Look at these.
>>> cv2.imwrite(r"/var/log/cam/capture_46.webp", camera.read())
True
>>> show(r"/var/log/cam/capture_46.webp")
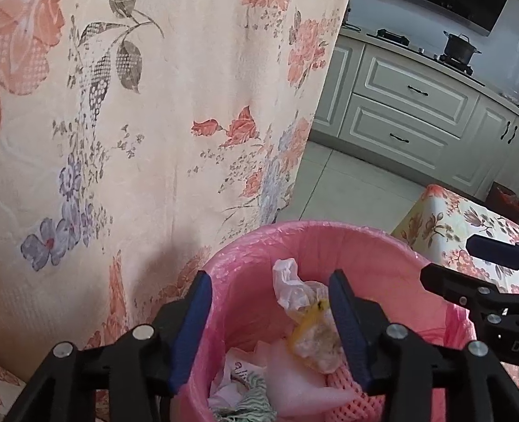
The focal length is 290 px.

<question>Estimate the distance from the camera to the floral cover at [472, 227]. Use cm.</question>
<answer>41.7</answer>
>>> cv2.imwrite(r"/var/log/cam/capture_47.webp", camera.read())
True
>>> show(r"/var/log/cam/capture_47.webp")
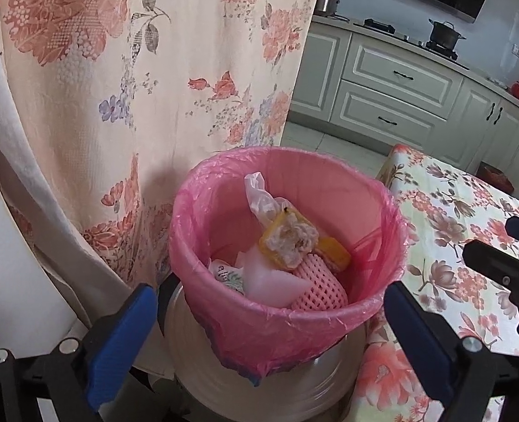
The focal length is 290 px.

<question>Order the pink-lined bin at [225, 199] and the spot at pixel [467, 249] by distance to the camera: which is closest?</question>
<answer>spot at pixel [467, 249]</answer>
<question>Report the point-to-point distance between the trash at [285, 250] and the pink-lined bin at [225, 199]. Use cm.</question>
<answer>10.0</answer>
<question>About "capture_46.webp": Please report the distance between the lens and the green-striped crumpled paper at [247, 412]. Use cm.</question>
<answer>19.7</answer>
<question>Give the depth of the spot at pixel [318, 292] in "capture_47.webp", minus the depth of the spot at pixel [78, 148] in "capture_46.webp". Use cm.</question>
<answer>21.8</answer>
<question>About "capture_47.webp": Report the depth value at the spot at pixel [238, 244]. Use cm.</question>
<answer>42.2</answer>
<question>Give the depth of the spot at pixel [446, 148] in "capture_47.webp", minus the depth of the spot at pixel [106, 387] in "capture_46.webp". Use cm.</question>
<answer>148.6</answer>
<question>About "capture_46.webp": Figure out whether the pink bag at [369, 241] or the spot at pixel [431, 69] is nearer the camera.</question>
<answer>pink bag at [369, 241]</answer>
